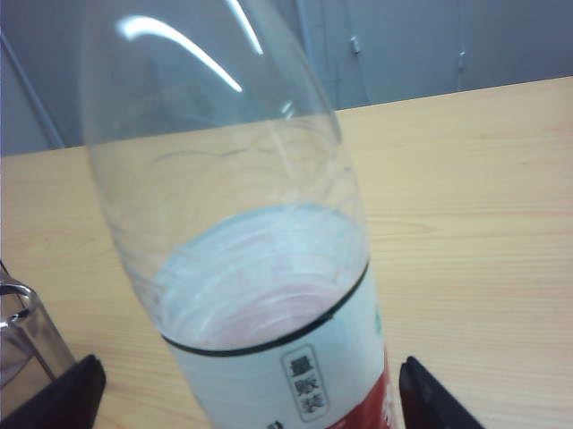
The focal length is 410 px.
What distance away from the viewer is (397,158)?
45.9cm

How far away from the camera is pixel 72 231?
494 millimetres

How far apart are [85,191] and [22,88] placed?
6.749ft

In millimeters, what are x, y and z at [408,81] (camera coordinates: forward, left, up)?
(1685, -483, 543)

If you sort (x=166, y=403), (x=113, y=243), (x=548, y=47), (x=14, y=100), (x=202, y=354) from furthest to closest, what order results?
(x=14, y=100)
(x=548, y=47)
(x=113, y=243)
(x=166, y=403)
(x=202, y=354)

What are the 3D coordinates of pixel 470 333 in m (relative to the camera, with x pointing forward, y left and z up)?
(0.235, -0.103, -0.070)

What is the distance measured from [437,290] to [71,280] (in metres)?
0.333

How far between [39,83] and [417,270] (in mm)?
2454

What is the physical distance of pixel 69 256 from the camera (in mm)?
439

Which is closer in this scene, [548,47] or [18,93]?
[548,47]

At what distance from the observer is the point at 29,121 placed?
223.9cm

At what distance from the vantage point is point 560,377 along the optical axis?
0.657 ft

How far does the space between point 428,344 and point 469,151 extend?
26.7cm

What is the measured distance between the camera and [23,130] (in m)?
2.202

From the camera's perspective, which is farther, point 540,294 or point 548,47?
point 548,47

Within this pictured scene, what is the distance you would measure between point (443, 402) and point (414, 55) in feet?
5.725

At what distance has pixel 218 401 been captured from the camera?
0.344ft

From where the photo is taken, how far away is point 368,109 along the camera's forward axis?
0.639 m

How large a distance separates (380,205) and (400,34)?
4.747ft

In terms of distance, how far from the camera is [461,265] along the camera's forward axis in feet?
0.937

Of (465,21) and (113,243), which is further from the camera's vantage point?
(465,21)

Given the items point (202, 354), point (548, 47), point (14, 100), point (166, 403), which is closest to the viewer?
point (202, 354)

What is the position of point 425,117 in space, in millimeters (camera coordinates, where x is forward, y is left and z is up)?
(550, -180, 129)
